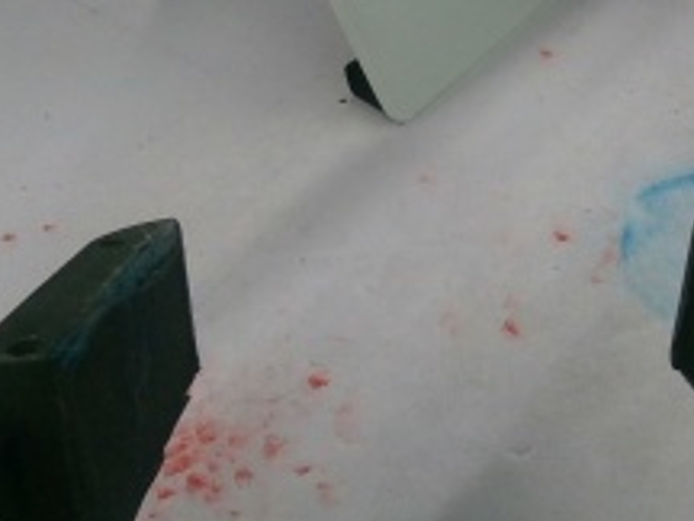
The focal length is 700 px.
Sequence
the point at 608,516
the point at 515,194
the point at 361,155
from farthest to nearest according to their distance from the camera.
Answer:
the point at 361,155
the point at 515,194
the point at 608,516

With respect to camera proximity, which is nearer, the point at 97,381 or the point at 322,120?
the point at 97,381

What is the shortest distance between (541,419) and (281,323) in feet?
0.22

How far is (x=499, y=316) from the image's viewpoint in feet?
0.53

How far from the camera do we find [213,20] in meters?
0.26

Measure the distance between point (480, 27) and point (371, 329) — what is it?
10.7cm

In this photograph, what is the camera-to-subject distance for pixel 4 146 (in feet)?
0.79

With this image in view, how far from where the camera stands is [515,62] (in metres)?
0.22

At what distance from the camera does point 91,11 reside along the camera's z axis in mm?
284

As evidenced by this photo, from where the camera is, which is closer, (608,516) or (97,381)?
(97,381)

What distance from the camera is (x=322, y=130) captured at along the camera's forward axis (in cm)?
21.4

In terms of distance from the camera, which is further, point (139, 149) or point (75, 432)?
point (139, 149)

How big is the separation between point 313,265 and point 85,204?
0.258ft

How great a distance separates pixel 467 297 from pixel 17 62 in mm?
200

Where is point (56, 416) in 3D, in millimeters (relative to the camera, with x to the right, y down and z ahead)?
(-30, 16, 74)

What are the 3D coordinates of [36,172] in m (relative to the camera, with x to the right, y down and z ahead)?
(-0.097, -0.027, 0.229)

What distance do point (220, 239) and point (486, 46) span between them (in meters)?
0.10

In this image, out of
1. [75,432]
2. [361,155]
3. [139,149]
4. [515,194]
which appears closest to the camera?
[75,432]

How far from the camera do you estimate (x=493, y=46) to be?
0.22 m

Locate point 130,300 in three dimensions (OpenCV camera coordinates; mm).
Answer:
(-27, 5, 88)

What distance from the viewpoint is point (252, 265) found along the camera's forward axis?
0.19 metres

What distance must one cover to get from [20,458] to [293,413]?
0.09 metres

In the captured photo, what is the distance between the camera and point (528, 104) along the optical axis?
0.20 metres
